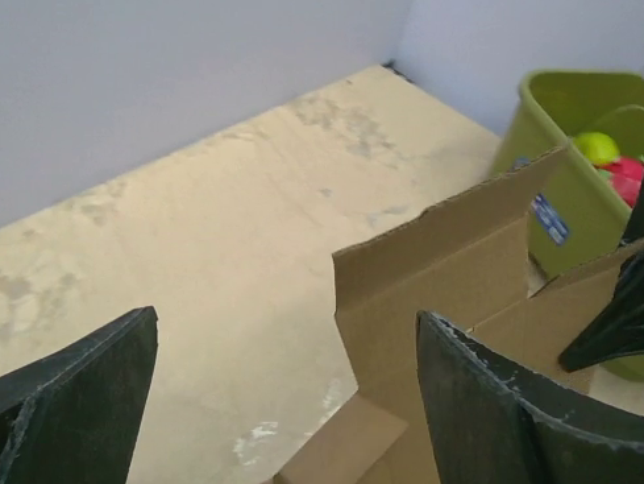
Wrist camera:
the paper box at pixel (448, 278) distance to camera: 8.1 inches
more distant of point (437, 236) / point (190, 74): point (190, 74)
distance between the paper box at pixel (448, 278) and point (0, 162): 19.1 inches
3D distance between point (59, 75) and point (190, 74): 6.5 inches
